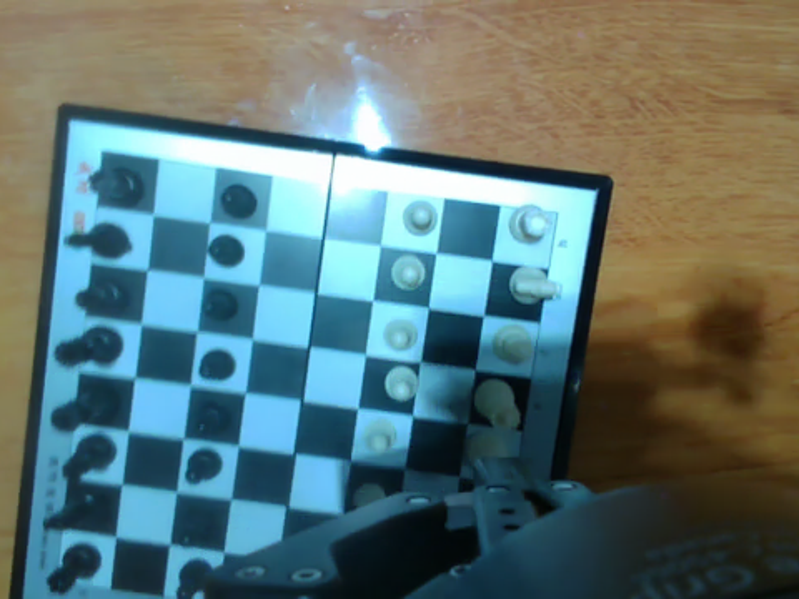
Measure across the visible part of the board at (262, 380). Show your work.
Actual size ≈ 21.6 cm
Opposite edges: (36, 350), (569, 421)
Apparent size = √((569 − 36)² + (421 − 350)²) = 538 px
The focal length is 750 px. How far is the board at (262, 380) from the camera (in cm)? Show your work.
Distance = focal length × actual size / apparent size = 750 × 21.6 / 538 = 30.1 cm
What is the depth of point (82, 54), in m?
0.31
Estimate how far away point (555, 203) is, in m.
0.29
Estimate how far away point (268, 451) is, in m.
0.30
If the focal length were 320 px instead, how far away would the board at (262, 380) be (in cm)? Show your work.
Distance = focal length × actual size / apparent size = 320 × 21.6 / 538 = 12.8 cm
